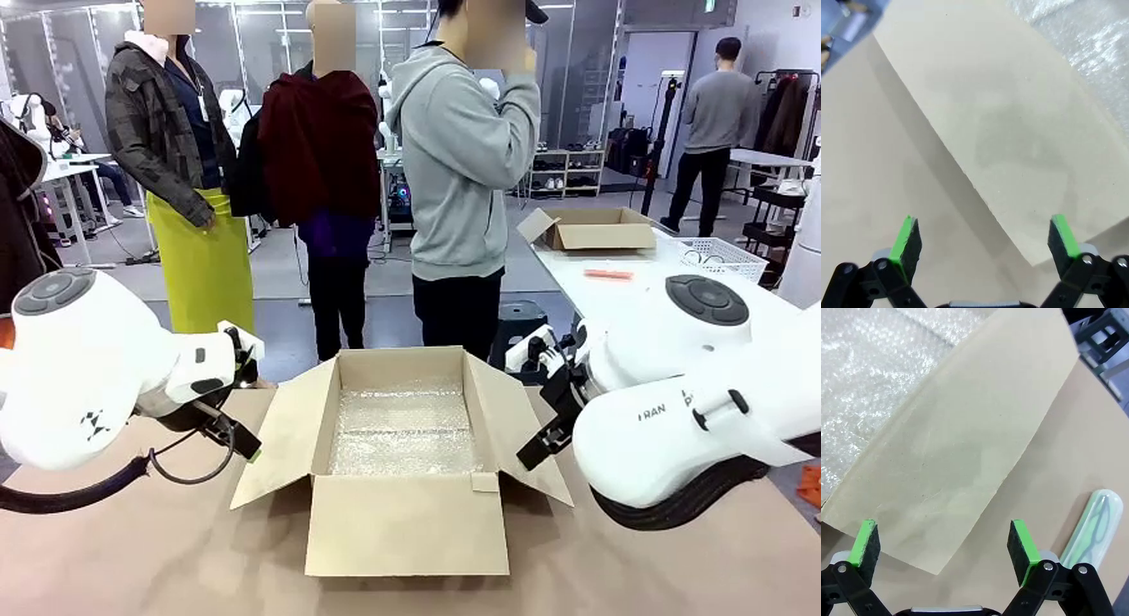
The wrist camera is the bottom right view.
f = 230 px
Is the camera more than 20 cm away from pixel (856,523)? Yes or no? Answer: No
